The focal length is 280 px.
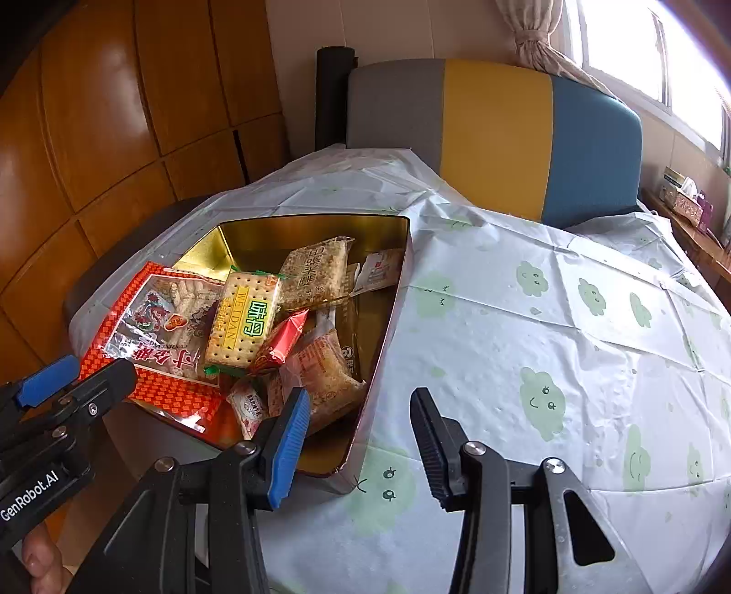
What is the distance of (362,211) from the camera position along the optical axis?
1.398 feet

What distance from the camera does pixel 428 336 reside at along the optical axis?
0.790 feet

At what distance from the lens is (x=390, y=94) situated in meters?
0.76

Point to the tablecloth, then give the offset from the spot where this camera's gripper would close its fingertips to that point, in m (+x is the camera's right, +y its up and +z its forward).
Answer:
(571, 320), offset (0.230, 0.035, 0.112)

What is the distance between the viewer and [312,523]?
143 mm

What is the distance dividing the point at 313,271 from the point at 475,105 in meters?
0.86

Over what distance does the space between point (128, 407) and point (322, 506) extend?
0.23m

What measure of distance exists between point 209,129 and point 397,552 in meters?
1.32

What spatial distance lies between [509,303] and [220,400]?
29.1 cm

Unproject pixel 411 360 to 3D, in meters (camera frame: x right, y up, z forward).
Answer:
(0.043, -0.034, 0.226)

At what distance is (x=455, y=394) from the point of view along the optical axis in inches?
7.92

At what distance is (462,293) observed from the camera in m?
0.28

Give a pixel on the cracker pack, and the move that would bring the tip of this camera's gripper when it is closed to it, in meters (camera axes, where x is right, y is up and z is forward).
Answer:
(242, 315), offset (-0.097, 0.039, 0.089)

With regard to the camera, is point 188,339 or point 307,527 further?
point 188,339

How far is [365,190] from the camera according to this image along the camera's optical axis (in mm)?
498

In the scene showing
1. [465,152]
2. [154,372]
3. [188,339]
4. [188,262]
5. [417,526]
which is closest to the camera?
[417,526]

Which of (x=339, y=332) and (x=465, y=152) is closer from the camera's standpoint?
(x=339, y=332)

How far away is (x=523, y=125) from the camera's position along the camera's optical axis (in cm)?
62.0

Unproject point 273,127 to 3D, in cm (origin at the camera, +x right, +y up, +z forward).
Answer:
(-43.9, 98.8, 115.1)
